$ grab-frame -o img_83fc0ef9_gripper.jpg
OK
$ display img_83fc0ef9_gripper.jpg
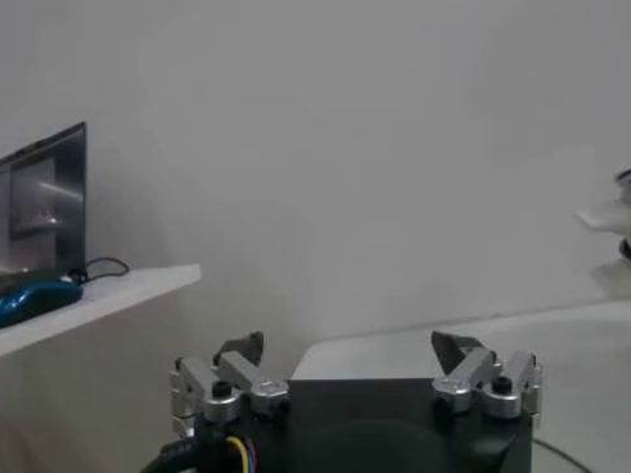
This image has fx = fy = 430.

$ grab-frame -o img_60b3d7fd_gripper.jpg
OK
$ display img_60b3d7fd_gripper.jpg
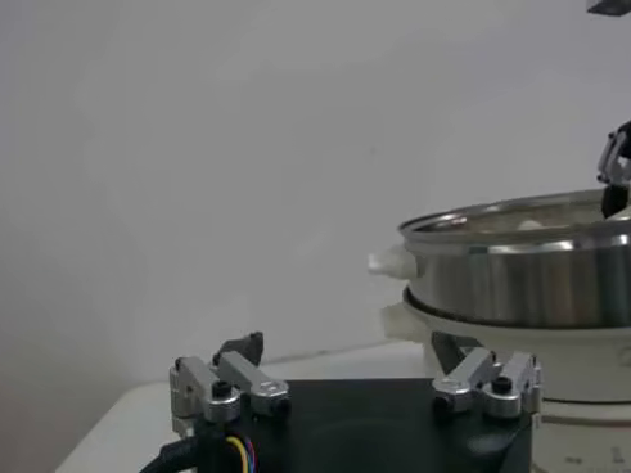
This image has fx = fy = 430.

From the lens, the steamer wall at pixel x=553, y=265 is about 28.5 cm away.
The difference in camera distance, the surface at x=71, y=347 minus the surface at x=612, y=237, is 43.6 cm.
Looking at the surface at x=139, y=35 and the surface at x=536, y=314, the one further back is the surface at x=139, y=35.
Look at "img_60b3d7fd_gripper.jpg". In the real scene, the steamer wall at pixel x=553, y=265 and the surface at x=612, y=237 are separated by 3.9 cm, point to point.
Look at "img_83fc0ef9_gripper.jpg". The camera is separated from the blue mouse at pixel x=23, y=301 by 40.0 cm.
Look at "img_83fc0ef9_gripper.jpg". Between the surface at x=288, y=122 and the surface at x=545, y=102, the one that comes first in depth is the surface at x=545, y=102.
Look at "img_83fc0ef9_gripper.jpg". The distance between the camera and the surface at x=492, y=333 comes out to 64.7 cm.
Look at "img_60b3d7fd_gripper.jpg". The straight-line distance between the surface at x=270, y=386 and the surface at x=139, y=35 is 67.2 cm.
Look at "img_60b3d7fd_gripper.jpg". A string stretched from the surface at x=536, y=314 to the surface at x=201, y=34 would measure 62.3 cm.
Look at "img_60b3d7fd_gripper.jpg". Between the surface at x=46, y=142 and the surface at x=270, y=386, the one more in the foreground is the surface at x=270, y=386.
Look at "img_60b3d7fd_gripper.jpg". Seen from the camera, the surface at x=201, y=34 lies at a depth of 66.7 cm.
